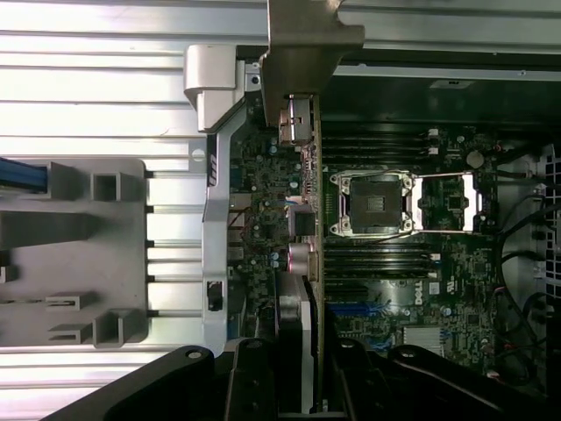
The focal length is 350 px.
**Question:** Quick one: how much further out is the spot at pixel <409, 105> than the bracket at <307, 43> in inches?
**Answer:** roughly 8.9 inches

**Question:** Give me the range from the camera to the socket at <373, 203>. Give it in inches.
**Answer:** roughly 15.0 inches

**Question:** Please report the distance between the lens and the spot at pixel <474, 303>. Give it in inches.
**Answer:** roughly 15.2 inches

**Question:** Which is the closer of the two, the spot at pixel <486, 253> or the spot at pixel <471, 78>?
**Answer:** the spot at pixel <471, 78>

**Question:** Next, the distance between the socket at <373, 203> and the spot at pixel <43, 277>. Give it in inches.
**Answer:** roughly 14.9 inches

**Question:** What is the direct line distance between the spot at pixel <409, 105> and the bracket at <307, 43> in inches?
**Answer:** roughly 10.2 inches

